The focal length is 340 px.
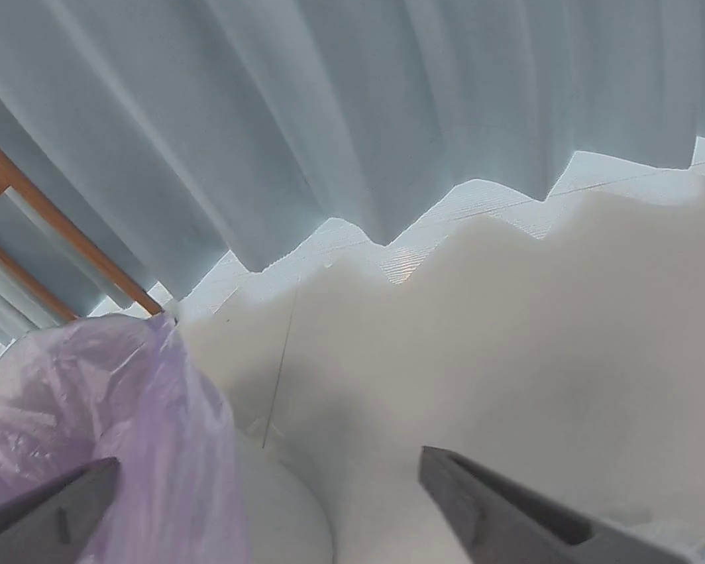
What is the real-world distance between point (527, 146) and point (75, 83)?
0.625 meters

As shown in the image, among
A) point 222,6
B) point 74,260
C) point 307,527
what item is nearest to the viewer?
point 307,527

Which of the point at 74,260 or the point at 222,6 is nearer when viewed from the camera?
the point at 222,6

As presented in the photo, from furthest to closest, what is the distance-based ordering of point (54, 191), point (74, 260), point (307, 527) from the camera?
point (74, 260) → point (54, 191) → point (307, 527)

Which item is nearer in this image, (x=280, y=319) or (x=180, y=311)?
(x=280, y=319)

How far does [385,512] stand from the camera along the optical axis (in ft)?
0.913

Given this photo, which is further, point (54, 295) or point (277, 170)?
point (54, 295)

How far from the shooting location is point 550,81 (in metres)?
0.353

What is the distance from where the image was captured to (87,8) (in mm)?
263

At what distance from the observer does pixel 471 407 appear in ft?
1.067

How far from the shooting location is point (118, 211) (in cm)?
45.2

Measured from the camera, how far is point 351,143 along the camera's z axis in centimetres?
39.0

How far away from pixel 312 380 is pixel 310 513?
171mm

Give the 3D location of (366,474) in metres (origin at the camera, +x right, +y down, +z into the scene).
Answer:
(0.019, 0.185, 0.311)

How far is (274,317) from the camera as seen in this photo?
521mm

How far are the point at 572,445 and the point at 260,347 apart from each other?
0.399 m

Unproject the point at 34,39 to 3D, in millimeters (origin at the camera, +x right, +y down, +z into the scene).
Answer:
(-427, -363, 292)

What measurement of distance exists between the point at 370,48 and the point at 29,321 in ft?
3.333

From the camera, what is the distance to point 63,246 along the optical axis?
0.539 metres

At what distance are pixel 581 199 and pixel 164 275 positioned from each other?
0.689m

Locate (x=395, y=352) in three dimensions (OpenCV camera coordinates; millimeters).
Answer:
(52, 81, 402)

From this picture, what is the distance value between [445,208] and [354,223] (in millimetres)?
143

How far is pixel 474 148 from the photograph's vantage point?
0.467 metres
